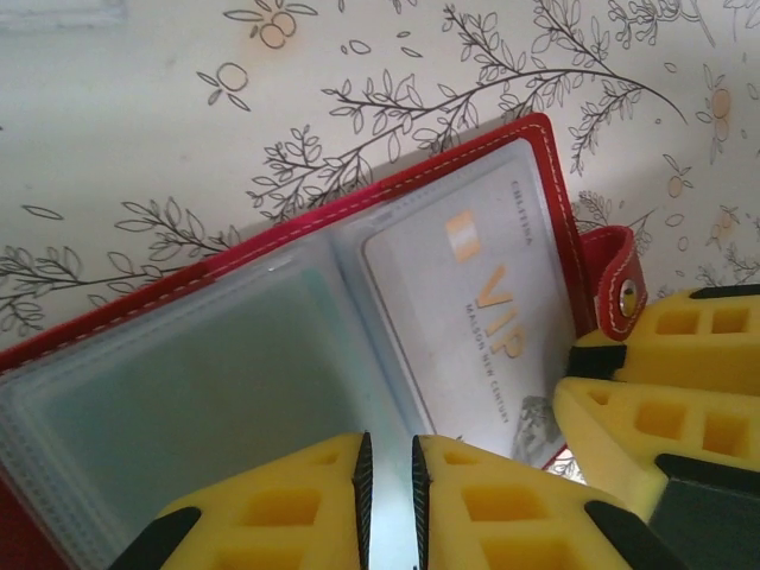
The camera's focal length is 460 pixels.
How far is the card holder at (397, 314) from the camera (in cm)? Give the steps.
Physical span ≈ 14.2 cm
Edge pixels: (40, 524), (634, 250)
Apparent span = √((634 − 40)² + (524 − 250)²) = 654 px
Depth = focal length × physical span / apparent span = 460 × 14.2 / 654 = 10.0 cm
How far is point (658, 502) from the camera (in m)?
0.097
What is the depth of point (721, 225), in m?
0.188
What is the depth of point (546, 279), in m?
0.130
